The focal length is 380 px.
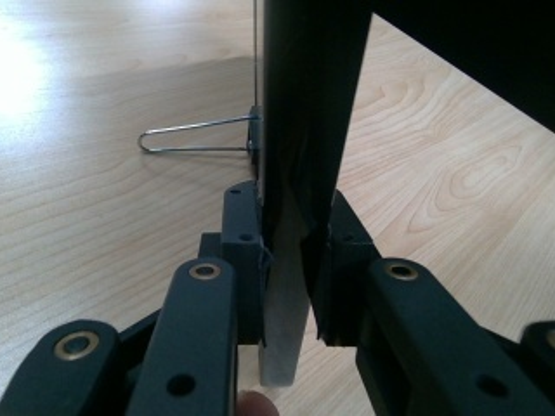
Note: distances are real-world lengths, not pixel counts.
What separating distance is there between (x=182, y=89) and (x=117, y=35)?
80mm

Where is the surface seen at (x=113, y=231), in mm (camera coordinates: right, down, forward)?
(-81, 12, 179)

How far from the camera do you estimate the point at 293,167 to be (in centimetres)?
7.1

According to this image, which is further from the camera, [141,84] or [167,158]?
[141,84]

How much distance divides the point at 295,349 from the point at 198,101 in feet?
0.679

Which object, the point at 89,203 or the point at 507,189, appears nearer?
the point at 89,203

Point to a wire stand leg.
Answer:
(196, 125)

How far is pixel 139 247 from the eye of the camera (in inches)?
7.04

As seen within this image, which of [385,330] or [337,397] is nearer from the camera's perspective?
[385,330]

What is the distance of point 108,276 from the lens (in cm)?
16.4

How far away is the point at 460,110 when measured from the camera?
43.5 centimetres

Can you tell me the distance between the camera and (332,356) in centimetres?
18.0

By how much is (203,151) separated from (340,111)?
18.7 centimetres

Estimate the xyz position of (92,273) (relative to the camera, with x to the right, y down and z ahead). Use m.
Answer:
(-0.083, 0.029, 0.162)

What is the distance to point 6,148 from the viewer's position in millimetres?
186

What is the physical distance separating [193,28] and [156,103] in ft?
0.434

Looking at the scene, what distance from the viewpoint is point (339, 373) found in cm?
17.6

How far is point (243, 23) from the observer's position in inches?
15.43
